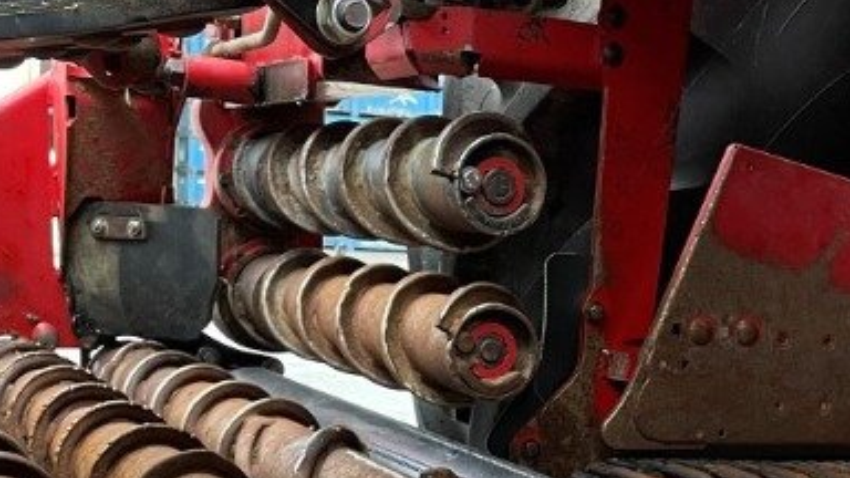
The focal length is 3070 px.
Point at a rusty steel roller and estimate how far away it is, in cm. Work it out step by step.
Pixel: (390, 180)
Opposite edges: (218, 178), (545, 182)
Apparent size = sqrt((545 - 218)^2 + (182 - 178)^2) = 327 px
Physical size ≈ 33.3 cm
Distance from the camera = focal length * physical size / apparent size = 3070 * 33.3 / 327 = 312.6 cm
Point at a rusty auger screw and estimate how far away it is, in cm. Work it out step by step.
Pixel: (384, 324)
Opposite edges: (218, 286), (534, 357)
Apparent size = sqrt((534 - 218)^2 + (357 - 286)^2) = 324 px
Physical size ≈ 33.2 cm
Distance from the camera = focal length * physical size / apparent size = 3070 * 33.2 / 324 = 314.6 cm
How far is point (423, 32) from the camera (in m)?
3.029
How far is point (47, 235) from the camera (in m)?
3.468
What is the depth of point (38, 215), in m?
3.460
